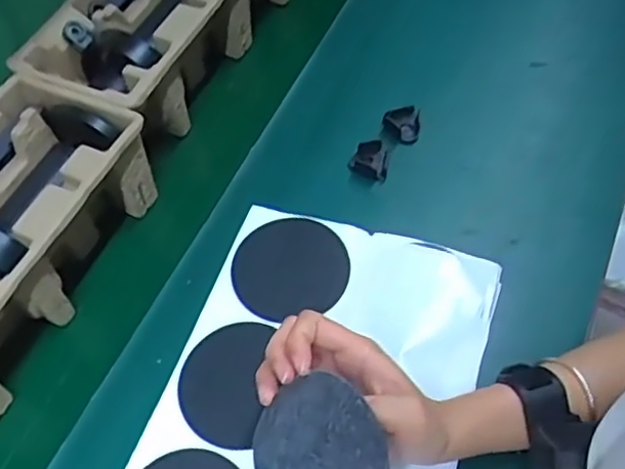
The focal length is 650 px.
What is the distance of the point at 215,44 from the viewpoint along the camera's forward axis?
71.3 centimetres

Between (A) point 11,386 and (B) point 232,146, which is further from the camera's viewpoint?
(B) point 232,146

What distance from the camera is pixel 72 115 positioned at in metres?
0.573

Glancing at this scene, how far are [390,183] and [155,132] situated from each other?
0.801 ft

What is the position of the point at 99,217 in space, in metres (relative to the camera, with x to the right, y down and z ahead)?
(-0.199, -0.016, 0.609)

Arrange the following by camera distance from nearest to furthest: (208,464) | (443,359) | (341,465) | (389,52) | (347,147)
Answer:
(341,465) → (208,464) → (443,359) → (389,52) → (347,147)

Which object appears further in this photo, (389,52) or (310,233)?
(389,52)

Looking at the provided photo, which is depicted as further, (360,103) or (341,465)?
(360,103)

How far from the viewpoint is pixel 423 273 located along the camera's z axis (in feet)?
1.741

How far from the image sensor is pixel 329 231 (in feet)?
1.766

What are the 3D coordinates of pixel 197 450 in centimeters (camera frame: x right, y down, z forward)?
(-8.0, 15.0, 45.4)

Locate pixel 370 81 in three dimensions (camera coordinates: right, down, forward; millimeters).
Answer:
(77, -203, 862)

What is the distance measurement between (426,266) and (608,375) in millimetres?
154

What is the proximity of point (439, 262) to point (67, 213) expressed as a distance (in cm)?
30.0

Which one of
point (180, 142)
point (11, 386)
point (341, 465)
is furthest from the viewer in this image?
point (180, 142)

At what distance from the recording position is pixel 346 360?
39.8 centimetres

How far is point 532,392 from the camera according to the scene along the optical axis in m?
0.433

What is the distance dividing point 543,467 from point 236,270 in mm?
265

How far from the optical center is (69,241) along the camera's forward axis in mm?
579

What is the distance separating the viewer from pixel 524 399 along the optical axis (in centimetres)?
42.8

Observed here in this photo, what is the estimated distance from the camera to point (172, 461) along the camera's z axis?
0.450 metres

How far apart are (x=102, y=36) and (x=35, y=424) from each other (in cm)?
37.5
